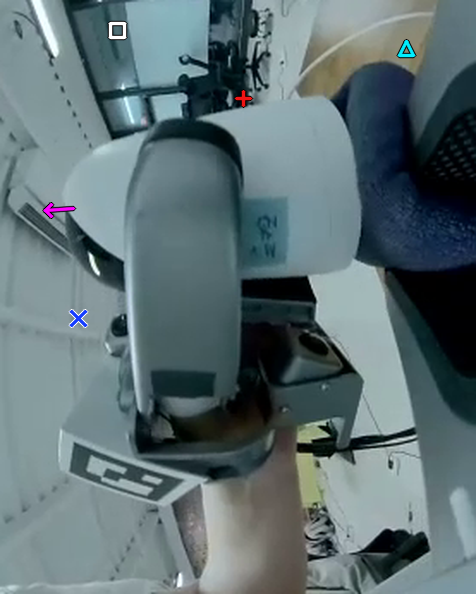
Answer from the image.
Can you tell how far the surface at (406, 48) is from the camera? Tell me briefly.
The surface at (406, 48) sits about 0.17m away.

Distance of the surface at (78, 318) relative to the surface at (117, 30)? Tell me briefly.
Roughly 4.17m.

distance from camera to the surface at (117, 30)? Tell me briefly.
I'd say 2.35m.

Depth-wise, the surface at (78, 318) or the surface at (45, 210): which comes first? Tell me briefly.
The surface at (45, 210), it seems.

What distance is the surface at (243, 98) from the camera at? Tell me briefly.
Roughly 3.23m.

